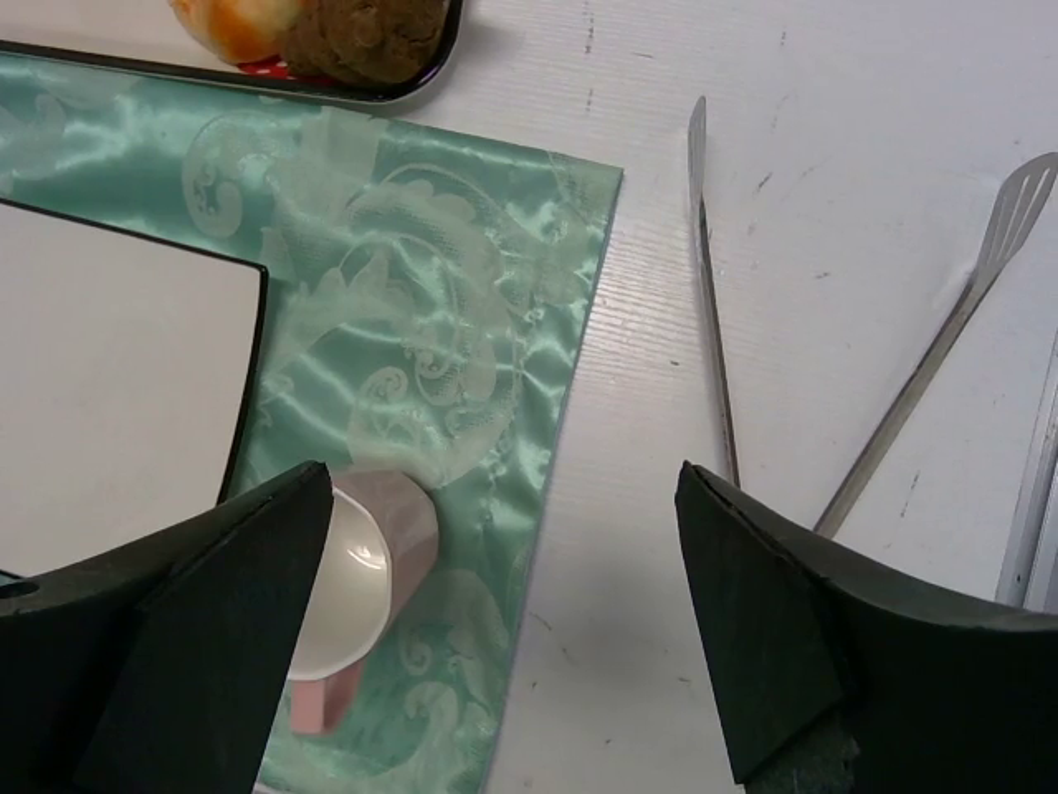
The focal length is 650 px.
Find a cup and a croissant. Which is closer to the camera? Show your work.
Cup: pixel (381, 553), depth: about 26.6 cm
Croissant: pixel (243, 32), depth: about 35.1 cm
Compare the depths: 26.6 < 35.1
Closer to the camera: cup
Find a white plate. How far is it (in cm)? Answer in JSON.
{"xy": [129, 334], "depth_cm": 37.2}
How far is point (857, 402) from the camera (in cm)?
34.6
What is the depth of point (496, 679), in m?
0.36
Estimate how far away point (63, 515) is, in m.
0.38
